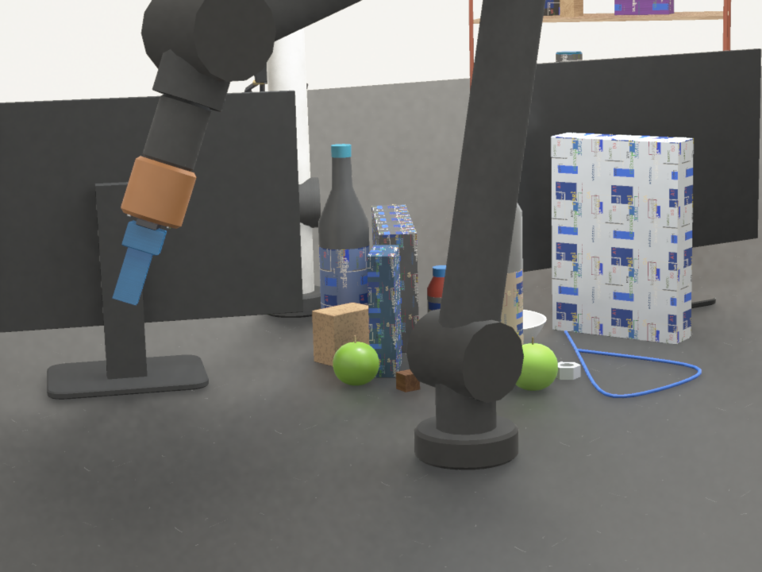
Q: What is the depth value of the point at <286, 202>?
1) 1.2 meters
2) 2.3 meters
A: 2)
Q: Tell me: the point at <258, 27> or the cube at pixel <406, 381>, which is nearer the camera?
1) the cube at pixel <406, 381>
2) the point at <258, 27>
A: 2)
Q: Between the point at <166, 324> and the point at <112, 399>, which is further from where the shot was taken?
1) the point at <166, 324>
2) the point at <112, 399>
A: 1)
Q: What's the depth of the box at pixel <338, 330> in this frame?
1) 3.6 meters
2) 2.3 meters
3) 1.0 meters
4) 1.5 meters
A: 2)
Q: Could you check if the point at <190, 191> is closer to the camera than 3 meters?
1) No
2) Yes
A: 2)
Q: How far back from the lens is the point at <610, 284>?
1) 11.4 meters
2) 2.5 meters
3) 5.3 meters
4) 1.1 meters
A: 2)
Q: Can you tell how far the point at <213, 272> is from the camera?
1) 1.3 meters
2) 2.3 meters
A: 2)
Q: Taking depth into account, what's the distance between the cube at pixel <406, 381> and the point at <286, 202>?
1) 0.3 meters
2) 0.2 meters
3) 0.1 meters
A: 1)
